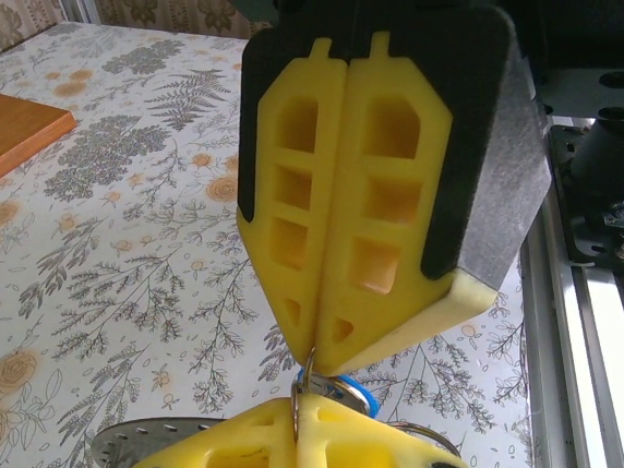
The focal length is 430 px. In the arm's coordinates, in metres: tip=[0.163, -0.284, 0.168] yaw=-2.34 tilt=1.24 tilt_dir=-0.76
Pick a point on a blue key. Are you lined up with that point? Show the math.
Blue key: at (349, 388)
Spot straight below the gripper: below the picture
Error right in the picture ≈ 0.013 m
Error up in the picture ≈ 0.010 m
Picture right, in the arm's axes = (cos(yaw), sin(yaw)) = (cos(-2.34), sin(-2.34)) = (-0.696, -0.718)
Picture up, in the arm's axes = (-sin(yaw), cos(yaw)) = (0.718, -0.696)
Move = error right × picture right + error up × picture up = 0.013 × (-0.696, -0.718) + 0.010 × (0.718, -0.696) = (-0.002, -0.016) m
Goal = tip + move = (0.163, -0.284) + (-0.002, -0.016) = (0.161, -0.300) m
Length of the move = √((-0.002)² + (-0.016)²) = 0.016 m
Lined up (within 0.02 m)? 0.016 < 0.02, so yes
